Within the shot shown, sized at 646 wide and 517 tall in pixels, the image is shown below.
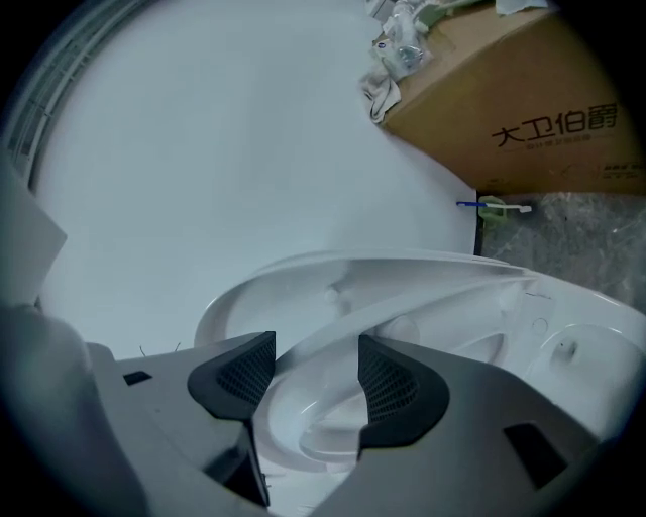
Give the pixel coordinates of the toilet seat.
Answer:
(423, 308)

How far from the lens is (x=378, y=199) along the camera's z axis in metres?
0.34

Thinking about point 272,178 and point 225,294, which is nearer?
point 225,294

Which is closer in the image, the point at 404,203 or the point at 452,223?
the point at 404,203

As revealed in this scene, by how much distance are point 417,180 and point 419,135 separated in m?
0.12

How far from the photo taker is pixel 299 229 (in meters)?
0.31

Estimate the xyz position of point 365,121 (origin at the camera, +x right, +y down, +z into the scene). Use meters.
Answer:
(0.115, -0.360, 0.307)

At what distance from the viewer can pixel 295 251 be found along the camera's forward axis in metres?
0.31

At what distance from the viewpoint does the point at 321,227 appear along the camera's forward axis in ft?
1.05

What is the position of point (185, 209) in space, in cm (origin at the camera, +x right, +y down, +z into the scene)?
(-27.7, -10.4, 24.1)

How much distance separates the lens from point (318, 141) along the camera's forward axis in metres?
0.29

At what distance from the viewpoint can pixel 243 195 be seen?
0.27m

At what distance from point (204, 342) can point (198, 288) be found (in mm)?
173

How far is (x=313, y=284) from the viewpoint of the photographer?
0.526 feet

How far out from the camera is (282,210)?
29.4 cm

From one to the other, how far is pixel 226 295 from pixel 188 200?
25.2 cm

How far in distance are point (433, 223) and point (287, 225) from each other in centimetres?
43.1

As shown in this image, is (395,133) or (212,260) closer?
(212,260)
